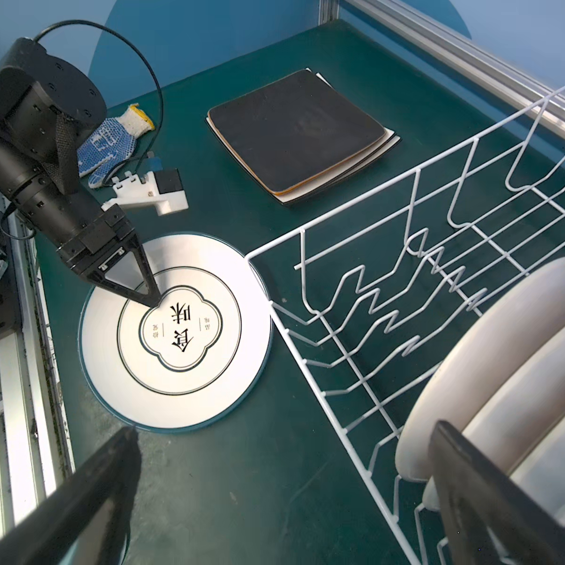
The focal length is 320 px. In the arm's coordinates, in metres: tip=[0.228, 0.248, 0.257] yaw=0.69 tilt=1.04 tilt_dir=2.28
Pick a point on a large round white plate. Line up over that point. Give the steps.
Large round white plate: at (173, 359)
Spot straight below the gripper: (283, 463)
Error right in the image ≈ -0.120 m
Error up in the image ≈ 0.094 m
Image right, in the arm's axes = (cos(yaw), sin(yaw)) = (cos(0.69), sin(0.69)) = (0.771, 0.637)
Image up, in the arm's axes = (-sin(yaw), cos(yaw)) = (-0.637, 0.771)
Move = error right × image right + error up × image up = -0.120 × (0.771, 0.637) + 0.094 × (-0.637, 0.771) = (-0.152, -0.004) m
New position = tip + move = (0.228, 0.248) + (-0.152, -0.004) = (0.076, 0.244) m
Length of the move = √((-0.152)² + (-0.004)²) = 0.152 m
Lined up before the move (within 0.02 m)? 0.152 ≥ 0.02, so no
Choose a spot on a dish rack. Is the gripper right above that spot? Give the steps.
Dish rack: at (405, 262)
Spot straight below the gripper: (283, 463)
Error right in the image ≈ 0.156 m
Error up in the image ≈ 0.200 m
Image right, in the arm's axes = (cos(yaw), sin(yaw)) = (cos(0.69), sin(0.69)) = (0.771, 0.637)
Image up, in the arm's axes = (-sin(yaw), cos(yaw)) = (-0.637, 0.771)
Move = error right × image right + error up × image up = 0.156 × (0.771, 0.637) + 0.200 × (-0.637, 0.771) = (-0.007, 0.254) m
New position = tip + move = (0.228, 0.248) + (-0.007, 0.254) = (0.221, 0.502) m
Length of the move = √((-0.007)² + 0.254²) = 0.254 m
Lined up (within 0.02 m)? 0.254 ≥ 0.02, so no
